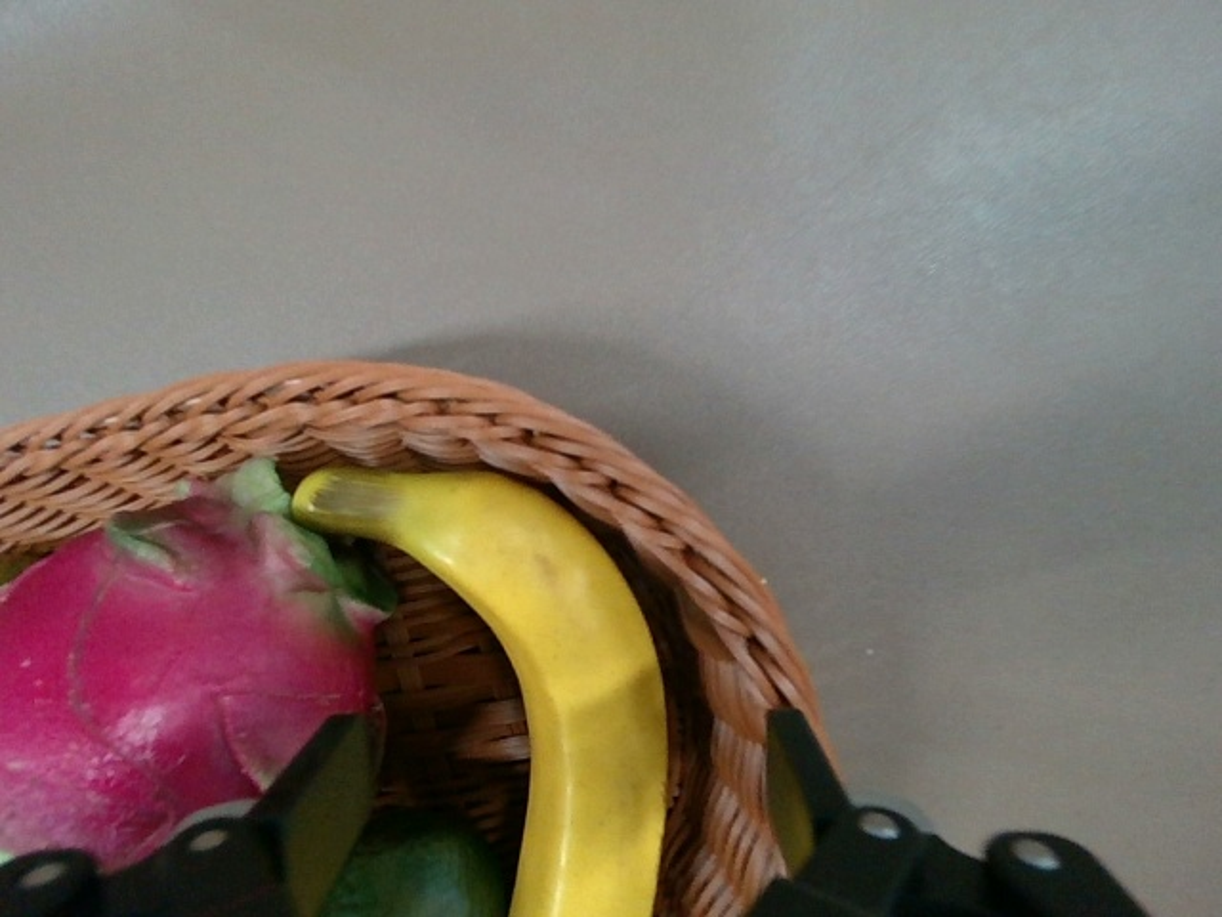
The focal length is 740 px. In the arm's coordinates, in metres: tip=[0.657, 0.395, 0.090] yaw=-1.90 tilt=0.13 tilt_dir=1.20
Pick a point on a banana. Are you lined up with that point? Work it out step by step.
Banana: at (558, 602)
Going straight down, the gripper lands at: (584, 685)
Error right in the image ≈ -0.007 m
Error up in the image ≈ 0.021 m
Image right, in the arm's axes = (cos(yaw), sin(yaw)) = (cos(-1.90), sin(-1.90)) = (-0.323, -0.946)
Image up, in the arm's axes = (-sin(yaw), cos(yaw)) = (0.946, -0.323)
Move = error right · image right + error up · image up = -0.007 · (-0.323, -0.946) + 0.021 · (0.946, -0.323) = (0.022, 0.000) m
Target = tip + move = (0.657, 0.395) + (0.022, 0.000) = (0.679, 0.395) m
Length of the move = √(0.022² + 0.000²) = 0.022 m
Lined up (within 0.02 m)? 0.022 ≥ 0.02, so no
